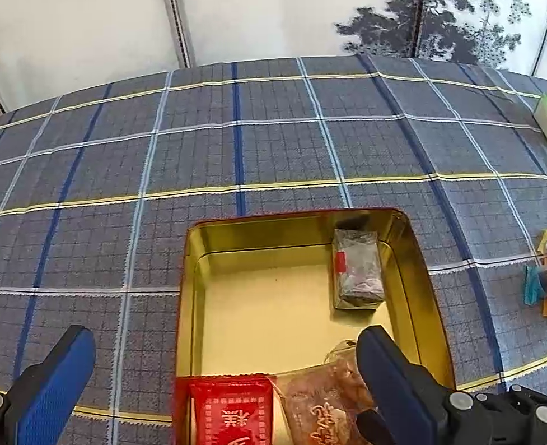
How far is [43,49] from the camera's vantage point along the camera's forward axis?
54.7 centimetres

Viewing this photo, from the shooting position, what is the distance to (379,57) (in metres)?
0.52

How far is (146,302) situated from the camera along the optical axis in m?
0.27

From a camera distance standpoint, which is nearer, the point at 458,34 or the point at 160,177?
the point at 160,177

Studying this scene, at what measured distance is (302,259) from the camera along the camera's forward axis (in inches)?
11.47

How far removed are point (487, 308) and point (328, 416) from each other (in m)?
0.17

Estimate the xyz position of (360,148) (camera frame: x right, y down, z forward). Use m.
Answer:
(0.099, -0.083, 0.377)

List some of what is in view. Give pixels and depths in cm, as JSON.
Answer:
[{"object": "checked tablecloth", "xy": [285, 144], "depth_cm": 38.1}]

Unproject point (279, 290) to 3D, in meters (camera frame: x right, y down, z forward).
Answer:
(0.005, 0.055, 0.275)

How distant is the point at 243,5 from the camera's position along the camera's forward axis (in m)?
0.57

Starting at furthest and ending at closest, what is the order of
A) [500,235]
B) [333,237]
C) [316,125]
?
1. [316,125]
2. [500,235]
3. [333,237]

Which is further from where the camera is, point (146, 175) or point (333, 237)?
point (146, 175)

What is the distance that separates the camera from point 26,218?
324mm

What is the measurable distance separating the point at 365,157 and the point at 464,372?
240 millimetres

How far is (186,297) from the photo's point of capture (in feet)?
0.75

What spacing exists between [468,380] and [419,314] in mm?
74

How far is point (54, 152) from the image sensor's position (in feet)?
1.29

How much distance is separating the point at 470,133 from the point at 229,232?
0.36 meters
